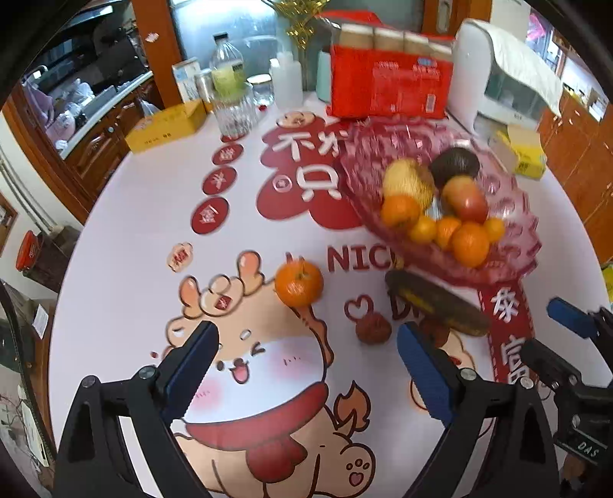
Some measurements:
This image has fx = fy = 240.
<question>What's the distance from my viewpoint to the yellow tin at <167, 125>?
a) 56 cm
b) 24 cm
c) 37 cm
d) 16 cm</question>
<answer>c)</answer>
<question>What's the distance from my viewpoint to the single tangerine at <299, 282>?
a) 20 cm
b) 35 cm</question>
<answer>a)</answer>
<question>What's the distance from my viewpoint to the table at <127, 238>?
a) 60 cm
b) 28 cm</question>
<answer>b)</answer>
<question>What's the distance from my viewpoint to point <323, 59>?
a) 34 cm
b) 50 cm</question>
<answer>a)</answer>
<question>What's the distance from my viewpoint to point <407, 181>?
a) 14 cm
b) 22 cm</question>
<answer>b)</answer>
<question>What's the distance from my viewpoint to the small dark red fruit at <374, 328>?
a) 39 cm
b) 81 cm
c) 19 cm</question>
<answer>c)</answer>
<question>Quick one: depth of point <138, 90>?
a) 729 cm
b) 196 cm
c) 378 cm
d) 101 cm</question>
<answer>d)</answer>
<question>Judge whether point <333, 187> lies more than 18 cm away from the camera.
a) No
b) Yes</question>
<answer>b)</answer>
